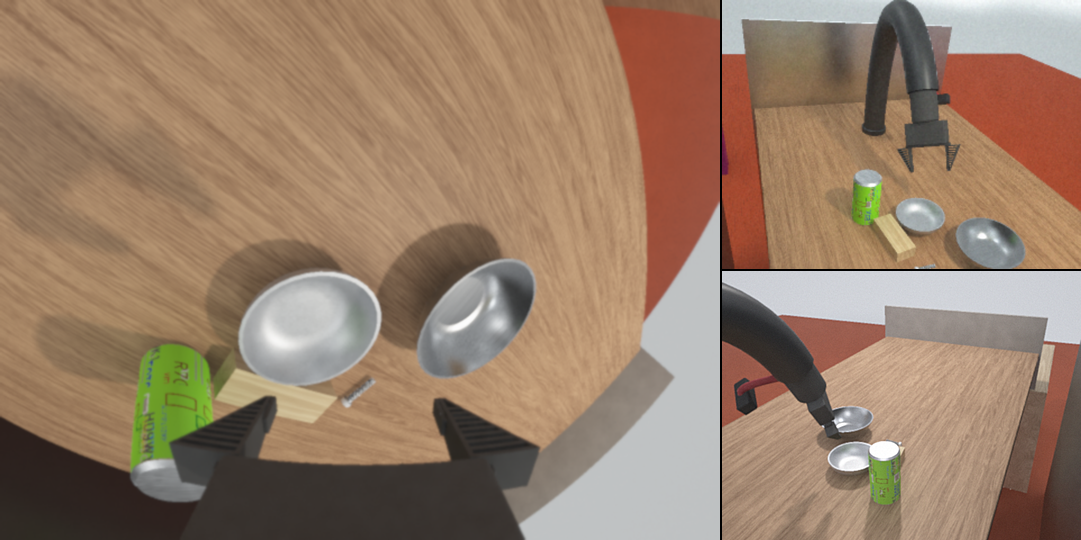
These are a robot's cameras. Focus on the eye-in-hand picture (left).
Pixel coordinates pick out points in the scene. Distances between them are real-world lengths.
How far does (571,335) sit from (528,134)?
421 millimetres

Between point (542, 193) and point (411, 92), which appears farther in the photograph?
point (542, 193)

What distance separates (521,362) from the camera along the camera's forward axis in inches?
20.26

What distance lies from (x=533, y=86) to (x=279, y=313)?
0.313 meters

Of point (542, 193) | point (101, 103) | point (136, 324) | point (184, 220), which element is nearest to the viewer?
point (101, 103)

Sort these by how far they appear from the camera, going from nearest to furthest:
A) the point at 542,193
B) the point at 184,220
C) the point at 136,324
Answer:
the point at 184,220
the point at 136,324
the point at 542,193

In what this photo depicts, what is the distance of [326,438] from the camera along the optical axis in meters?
0.422

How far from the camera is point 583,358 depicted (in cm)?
64.5

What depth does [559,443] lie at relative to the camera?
37.01 inches

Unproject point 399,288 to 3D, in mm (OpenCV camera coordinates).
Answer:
(37, 18, 329)

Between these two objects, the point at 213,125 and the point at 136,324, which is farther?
the point at 136,324

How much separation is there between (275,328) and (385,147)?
0.585 ft

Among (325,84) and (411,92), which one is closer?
(325,84)

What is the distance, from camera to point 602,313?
0.569m

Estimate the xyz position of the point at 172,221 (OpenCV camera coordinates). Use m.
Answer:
(-0.133, -0.035, 0.220)

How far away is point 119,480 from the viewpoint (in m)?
0.425

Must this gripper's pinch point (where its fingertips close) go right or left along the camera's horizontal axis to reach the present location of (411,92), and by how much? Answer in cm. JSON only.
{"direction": "right", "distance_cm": 4.1}

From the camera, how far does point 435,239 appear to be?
314 millimetres

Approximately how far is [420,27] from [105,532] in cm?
74.6

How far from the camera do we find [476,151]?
0.281 m

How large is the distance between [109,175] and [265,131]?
0.373 feet

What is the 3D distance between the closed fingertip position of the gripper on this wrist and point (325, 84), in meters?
0.203

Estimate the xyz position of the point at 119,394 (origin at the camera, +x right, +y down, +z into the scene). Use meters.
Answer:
(-0.239, 0.124, 0.272)

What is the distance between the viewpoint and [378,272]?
1.015 feet

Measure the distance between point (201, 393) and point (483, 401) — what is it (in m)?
0.458

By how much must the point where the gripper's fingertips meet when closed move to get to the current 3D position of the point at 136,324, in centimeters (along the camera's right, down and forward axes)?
(-18.4, -2.8, 7.0)
